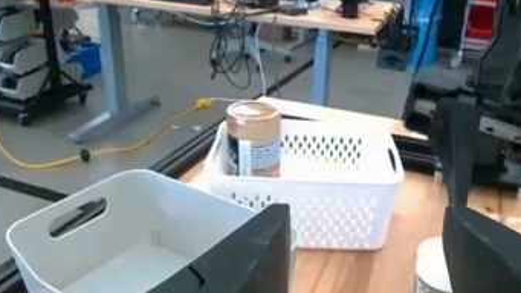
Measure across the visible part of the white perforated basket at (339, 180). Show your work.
Real size ≈ 17.6 cm
Edges: (209, 181), (397, 187)
Apparent size = √((397 − 209)² + (187 − 181)²) = 188 px
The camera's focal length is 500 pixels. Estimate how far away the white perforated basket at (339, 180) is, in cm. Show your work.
Distance from the camera = focal length × real size / apparent size = 500 × 17.6 / 188 = 46.8 cm
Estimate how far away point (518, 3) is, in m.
0.41
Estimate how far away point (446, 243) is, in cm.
10.4
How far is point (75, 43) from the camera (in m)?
3.19
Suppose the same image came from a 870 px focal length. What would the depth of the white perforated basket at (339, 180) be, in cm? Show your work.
Distance from the camera = focal length × real size / apparent size = 870 × 17.6 / 188 = 81.4 cm
